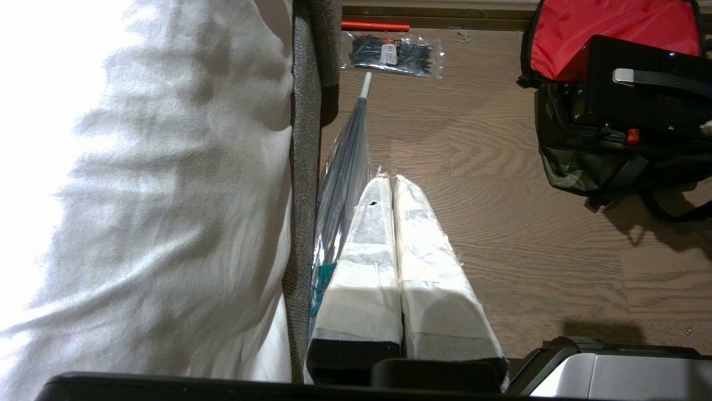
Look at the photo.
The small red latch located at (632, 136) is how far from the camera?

~601 mm

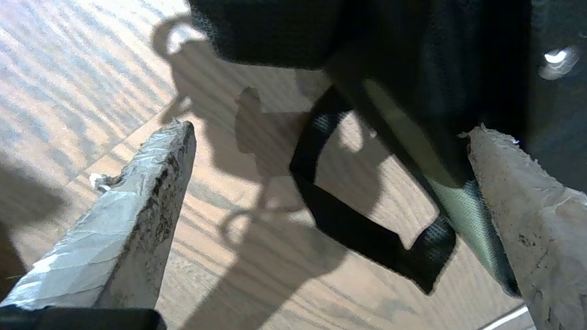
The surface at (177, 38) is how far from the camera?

~230 mm

